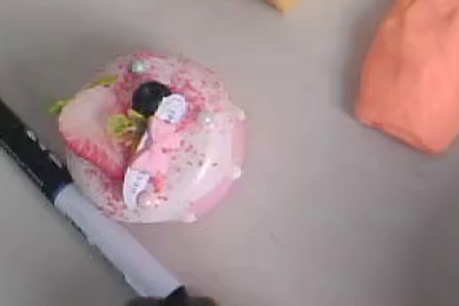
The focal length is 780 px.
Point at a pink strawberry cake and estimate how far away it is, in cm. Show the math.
Position in the image: (155, 129)
Edge pixels: (98, 75), (212, 206)
Size in pixels = √((212 - 98)² + (206 - 75)²) = 174 px
Actual size ≈ 6.8 cm
Distance = focal length × actual size / size in pixels = 780 × 6.8 / 174 = 30.5 cm
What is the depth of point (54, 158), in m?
0.353
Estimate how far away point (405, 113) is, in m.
0.294
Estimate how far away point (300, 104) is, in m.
0.326
